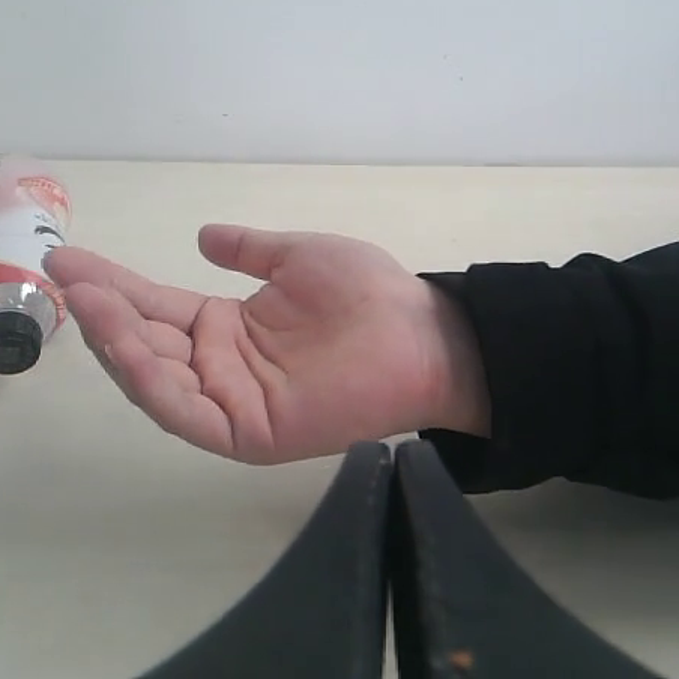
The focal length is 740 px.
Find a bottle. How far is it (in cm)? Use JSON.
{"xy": [5, 302], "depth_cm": 39.5}
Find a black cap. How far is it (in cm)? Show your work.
Location: (8, 337)
Opposite edges: (9, 311), (9, 373)
Size in pixels = 373 - 311 = 62 px
Physical size ≈ 3.2 cm
Distance from the camera = focal length × physical size / size in pixels = 740 × 3.2 / 62 = 38.2 cm
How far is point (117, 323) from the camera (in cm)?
24.5
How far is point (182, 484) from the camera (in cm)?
36.0
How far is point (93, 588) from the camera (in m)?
0.312
